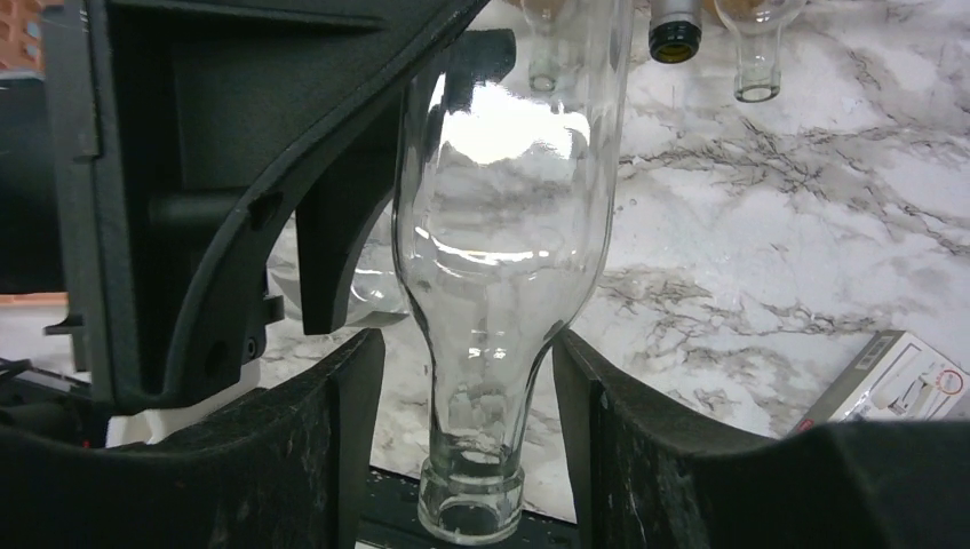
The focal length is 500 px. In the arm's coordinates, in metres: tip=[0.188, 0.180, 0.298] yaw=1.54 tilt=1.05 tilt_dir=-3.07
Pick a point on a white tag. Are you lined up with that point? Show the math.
White tag: at (904, 378)
Spot straight below the gripper: (470, 340)
Error right in the image: about 0.260 m
Error up in the image: about -0.021 m
Image right, in the arm's axes = (cos(yaw), sin(yaw)) = (cos(1.54), sin(1.54)) = (0.031, 1.000)
Image up, in the arm's axes = (-sin(yaw), cos(yaw)) = (-1.000, 0.031)
Move = error right * image right + error up * image up = 0.260 * (0.031, 1.000) + (-0.021) * (-1.000, 0.031) = (0.029, 0.259) m
Target = tip + move = (0.188, 0.180) + (0.029, 0.259) = (0.217, 0.439) m
Distance to move = sqrt(0.029^2 + 0.259^2) = 0.261 m
Lined up (within 0.02 m)? 0.261 >= 0.02, so no
